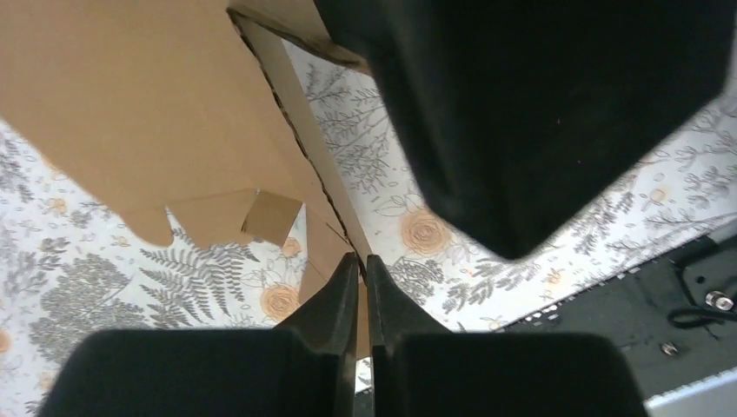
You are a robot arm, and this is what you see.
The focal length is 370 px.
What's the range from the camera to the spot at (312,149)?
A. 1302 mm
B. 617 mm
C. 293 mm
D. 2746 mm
C.
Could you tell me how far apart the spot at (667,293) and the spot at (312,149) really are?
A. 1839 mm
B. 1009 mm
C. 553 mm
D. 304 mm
D.
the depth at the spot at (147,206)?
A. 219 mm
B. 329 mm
B.
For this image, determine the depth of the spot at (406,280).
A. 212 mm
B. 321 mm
B.
